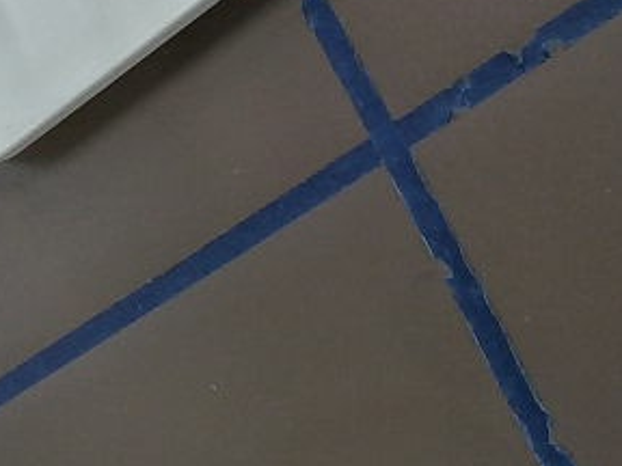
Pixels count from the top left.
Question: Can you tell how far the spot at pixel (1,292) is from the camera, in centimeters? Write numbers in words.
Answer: forty centimetres

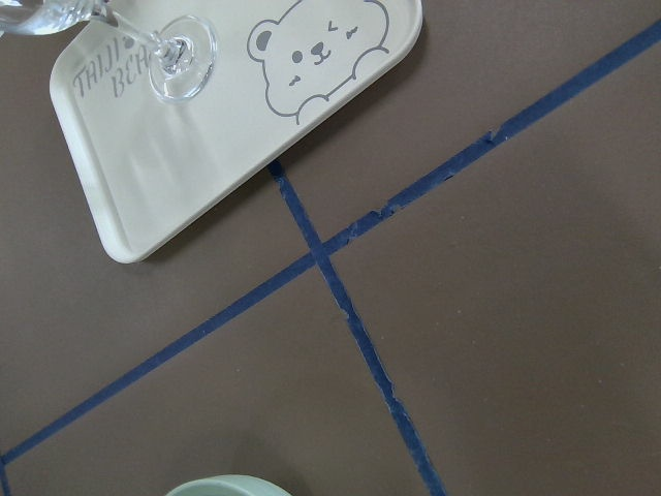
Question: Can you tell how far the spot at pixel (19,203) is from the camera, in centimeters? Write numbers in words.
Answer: forty-eight centimetres

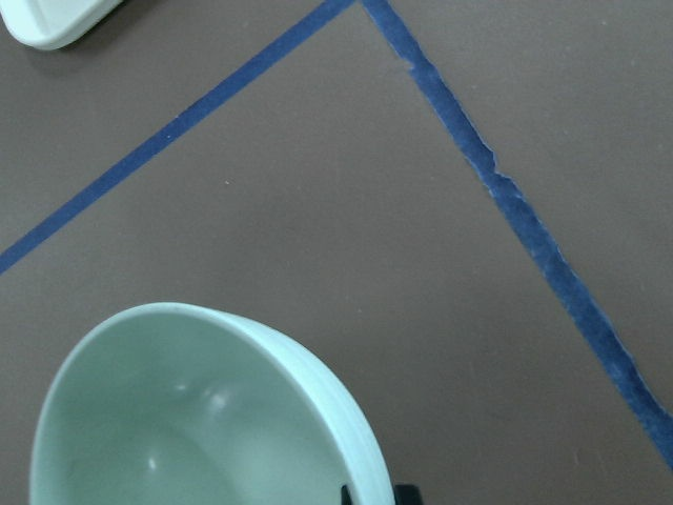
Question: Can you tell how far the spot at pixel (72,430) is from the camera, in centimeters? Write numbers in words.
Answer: eighteen centimetres

